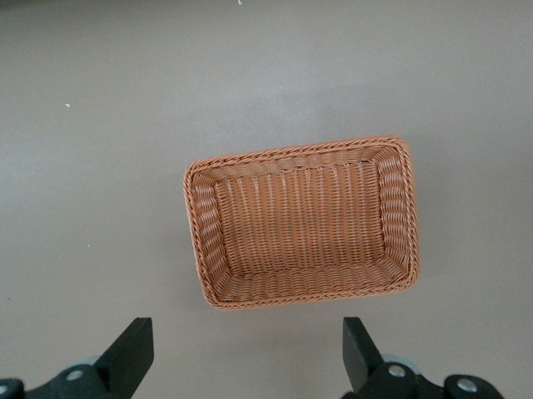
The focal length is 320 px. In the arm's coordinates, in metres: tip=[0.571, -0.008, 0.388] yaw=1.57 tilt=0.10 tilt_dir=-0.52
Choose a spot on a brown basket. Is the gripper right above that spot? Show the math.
Brown basket: pixel (302, 224)
Where the gripper would land: (274, 199)
Error right in the picture ≈ 0.048 m
Error up in the picture ≈ -0.045 m
Picture right, in the arm's axes = (cos(yaw), sin(yaw)) = (cos(1.57), sin(1.57)) = (0.001, 1.000)
Picture up, in the arm's axes = (-sin(yaw), cos(yaw)) = (-1.000, 0.001)
Move = error right * picture right + error up * picture up = 0.048 * (0.001, 1.000) + (-0.045) * (-1.000, 0.001) = (0.045, 0.048) m
Target = tip + move = (0.571, -0.008) + (0.045, 0.048) = (0.616, 0.040) m
Length of the move = sqrt(0.045^2 + 0.048^2) = 0.066 m
Lined up (within 0.02 m)? 0.066 >= 0.02, so no
